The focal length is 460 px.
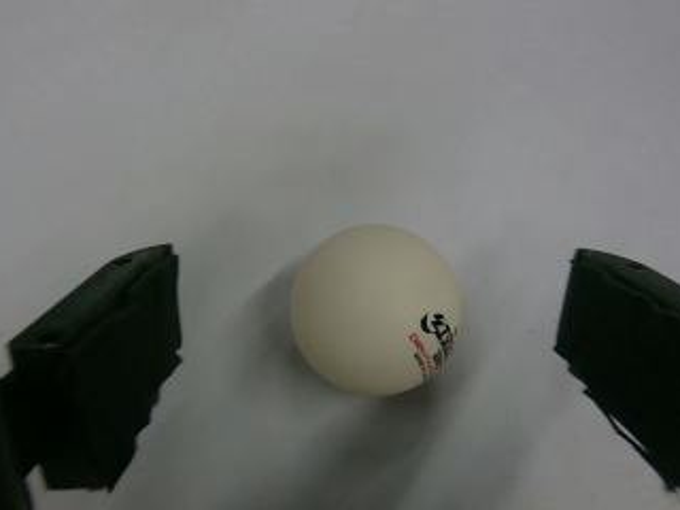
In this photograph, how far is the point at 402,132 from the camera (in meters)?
0.161

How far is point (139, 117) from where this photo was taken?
0.154m

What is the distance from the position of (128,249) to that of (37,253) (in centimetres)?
2.6

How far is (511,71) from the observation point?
0.589 feet

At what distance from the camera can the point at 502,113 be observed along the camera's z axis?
17.0 cm

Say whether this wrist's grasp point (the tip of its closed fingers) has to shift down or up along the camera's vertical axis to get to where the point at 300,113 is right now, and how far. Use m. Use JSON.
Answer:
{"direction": "up", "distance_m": 0.057}

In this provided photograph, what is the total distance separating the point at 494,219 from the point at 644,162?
65 millimetres

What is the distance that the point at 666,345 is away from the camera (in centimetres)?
7.0

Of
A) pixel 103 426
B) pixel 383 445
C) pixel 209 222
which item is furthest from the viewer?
pixel 209 222

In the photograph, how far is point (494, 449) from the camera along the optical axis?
0.119 m

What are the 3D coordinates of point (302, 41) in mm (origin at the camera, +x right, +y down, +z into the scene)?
(-14, -82, 176)

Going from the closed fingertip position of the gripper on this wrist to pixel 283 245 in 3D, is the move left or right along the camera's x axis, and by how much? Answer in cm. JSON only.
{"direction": "left", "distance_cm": 2.3}

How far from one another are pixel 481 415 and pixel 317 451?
0.044 metres

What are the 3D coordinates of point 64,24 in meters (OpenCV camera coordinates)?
(-0.104, -0.087, 0.170)

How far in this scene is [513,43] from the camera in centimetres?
18.6

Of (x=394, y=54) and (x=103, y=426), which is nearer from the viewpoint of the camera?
(x=103, y=426)

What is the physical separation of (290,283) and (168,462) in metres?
0.055

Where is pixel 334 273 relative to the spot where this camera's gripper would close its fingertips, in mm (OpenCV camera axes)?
(-8, -4, -16)

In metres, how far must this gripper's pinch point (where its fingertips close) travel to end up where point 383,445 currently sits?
0.041

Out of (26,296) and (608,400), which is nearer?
(608,400)

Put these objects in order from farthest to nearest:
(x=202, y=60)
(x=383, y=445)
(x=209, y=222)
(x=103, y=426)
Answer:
1. (x=202, y=60)
2. (x=209, y=222)
3. (x=383, y=445)
4. (x=103, y=426)

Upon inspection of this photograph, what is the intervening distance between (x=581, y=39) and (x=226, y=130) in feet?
0.492

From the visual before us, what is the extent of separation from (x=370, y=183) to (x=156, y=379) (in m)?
0.093

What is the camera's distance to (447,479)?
115 mm

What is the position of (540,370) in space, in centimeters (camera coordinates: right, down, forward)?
(5.6, 3.2, 12.9)

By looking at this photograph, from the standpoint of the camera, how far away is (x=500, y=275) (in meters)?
0.141
